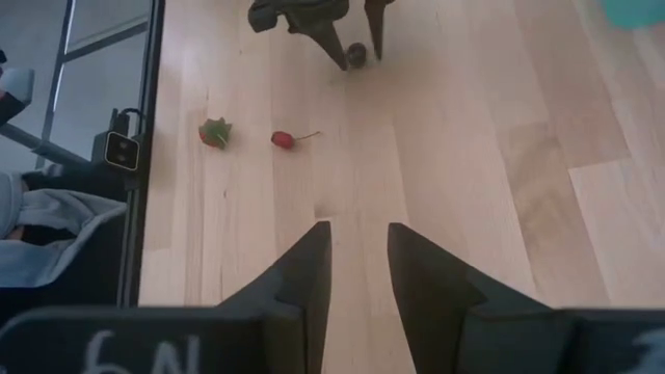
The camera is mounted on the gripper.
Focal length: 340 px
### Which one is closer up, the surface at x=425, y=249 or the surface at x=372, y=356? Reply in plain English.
I'd say the surface at x=425, y=249.

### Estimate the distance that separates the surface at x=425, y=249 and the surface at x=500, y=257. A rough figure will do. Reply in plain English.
About 242 mm.

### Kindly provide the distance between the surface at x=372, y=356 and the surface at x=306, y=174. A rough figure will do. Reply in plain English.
They're about 191 mm apart.

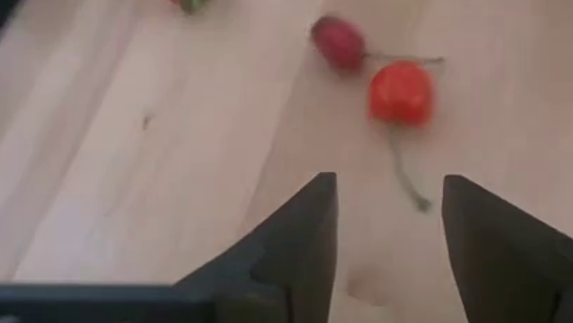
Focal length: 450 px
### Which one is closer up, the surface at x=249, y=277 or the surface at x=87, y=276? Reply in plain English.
I'd say the surface at x=249, y=277.

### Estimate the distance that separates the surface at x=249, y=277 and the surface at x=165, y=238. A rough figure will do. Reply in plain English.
About 136 mm.

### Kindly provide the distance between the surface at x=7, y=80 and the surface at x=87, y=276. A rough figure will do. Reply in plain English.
They're about 125 mm apart.

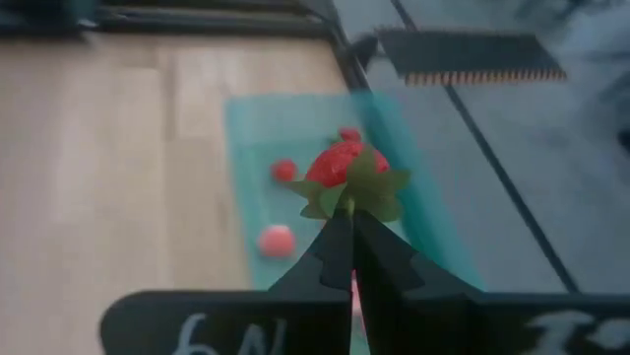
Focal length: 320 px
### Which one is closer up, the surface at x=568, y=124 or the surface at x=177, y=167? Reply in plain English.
I'd say the surface at x=177, y=167.

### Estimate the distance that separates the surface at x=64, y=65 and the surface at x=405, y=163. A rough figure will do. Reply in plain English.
About 387 mm.

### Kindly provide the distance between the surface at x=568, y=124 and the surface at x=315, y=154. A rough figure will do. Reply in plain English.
They're about 2327 mm apart.

